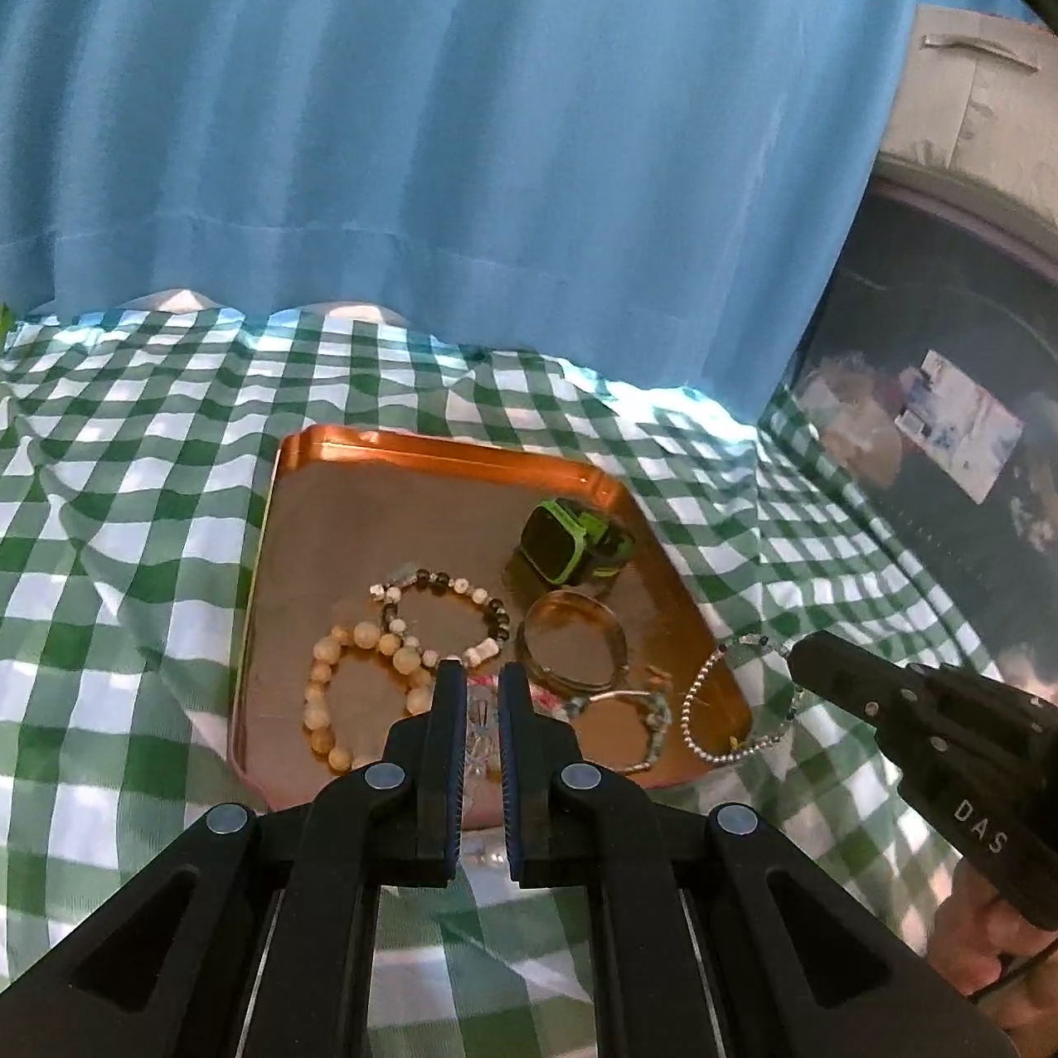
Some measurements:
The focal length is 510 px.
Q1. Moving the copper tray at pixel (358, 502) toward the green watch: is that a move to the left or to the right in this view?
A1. Right.

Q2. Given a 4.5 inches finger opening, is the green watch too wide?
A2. No.

